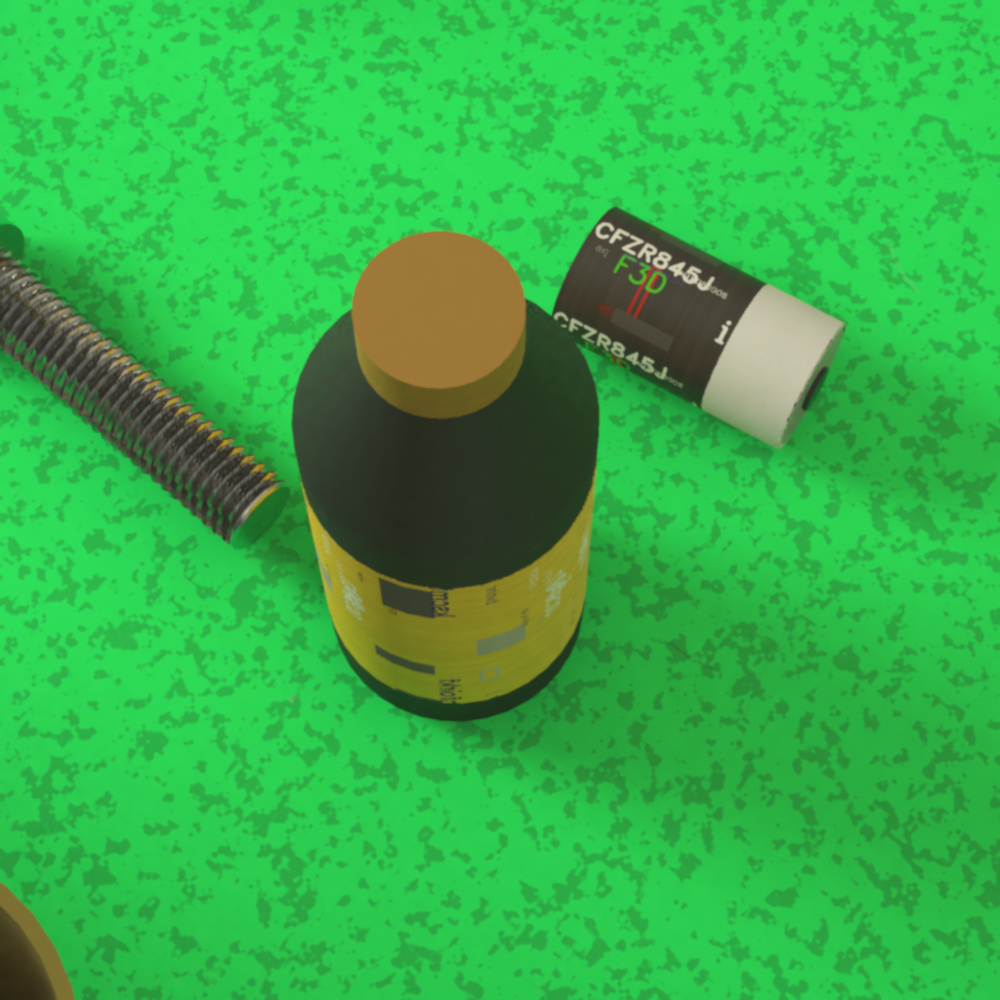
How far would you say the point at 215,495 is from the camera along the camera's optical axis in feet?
1.802

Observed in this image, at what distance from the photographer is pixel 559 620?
51.9cm

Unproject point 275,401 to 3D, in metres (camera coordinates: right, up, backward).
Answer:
(-0.054, 0.024, -0.581)

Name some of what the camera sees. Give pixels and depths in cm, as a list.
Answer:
- bottle (449, 479): 43.9 cm

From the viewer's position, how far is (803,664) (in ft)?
1.828

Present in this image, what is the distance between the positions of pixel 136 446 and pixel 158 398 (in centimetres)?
1.2

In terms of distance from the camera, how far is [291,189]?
602 millimetres

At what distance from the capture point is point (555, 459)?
0.449 meters

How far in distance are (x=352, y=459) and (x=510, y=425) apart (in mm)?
30

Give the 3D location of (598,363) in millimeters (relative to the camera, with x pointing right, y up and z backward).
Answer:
(24, 33, -585)

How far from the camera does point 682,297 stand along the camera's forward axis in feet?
1.819

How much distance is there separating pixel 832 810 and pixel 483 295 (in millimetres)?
181

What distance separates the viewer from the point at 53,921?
537 mm

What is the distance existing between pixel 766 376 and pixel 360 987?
163 mm

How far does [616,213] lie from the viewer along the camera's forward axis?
56.6 cm

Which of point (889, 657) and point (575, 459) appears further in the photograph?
point (889, 657)

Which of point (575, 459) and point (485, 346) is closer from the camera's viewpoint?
point (485, 346)
